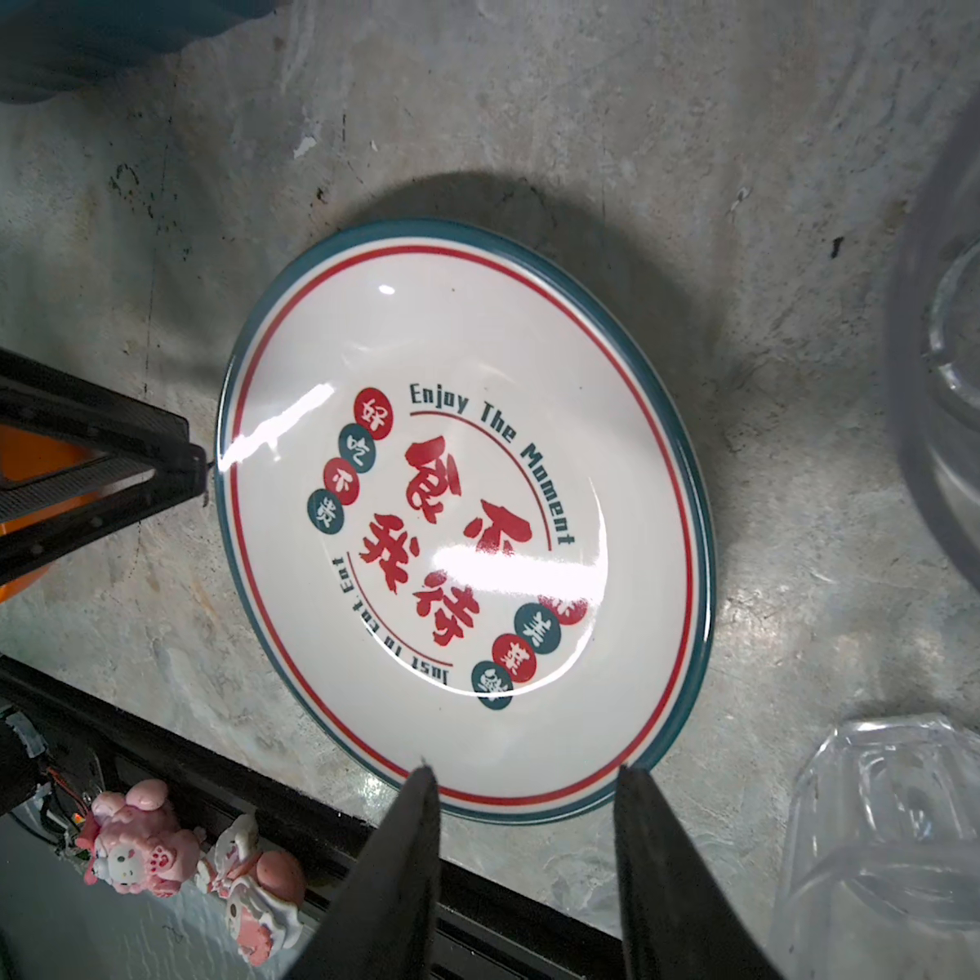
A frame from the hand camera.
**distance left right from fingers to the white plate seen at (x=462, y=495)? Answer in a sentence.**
Laterally, the white plate lies away from the gripper tips by 2.0 cm to the left.

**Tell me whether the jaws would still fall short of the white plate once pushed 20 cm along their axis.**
No.

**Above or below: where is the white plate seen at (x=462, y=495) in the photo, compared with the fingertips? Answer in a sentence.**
In the photo, the white plate seen at (x=462, y=495) is above the fingertips.

